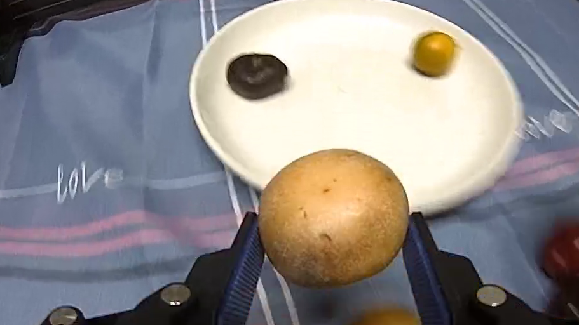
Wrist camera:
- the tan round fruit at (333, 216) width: 1.6 in.
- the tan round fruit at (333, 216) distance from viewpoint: 3.9 in.
